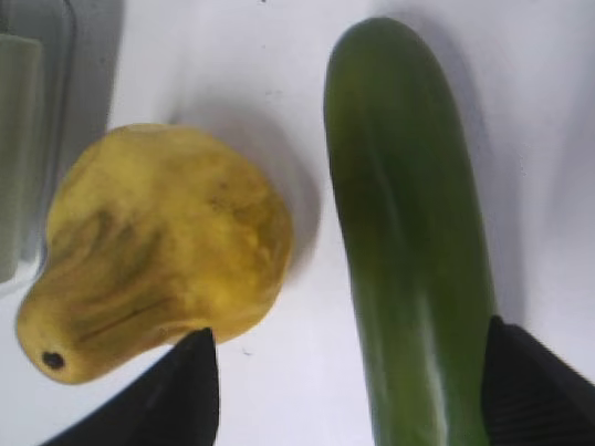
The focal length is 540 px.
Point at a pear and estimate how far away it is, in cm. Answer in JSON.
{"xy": [167, 255], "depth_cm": 14.5}
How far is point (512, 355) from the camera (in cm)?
10.2
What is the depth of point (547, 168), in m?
0.165
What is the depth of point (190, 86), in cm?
19.9
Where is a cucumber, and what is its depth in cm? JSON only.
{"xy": [409, 278], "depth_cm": 14.5}
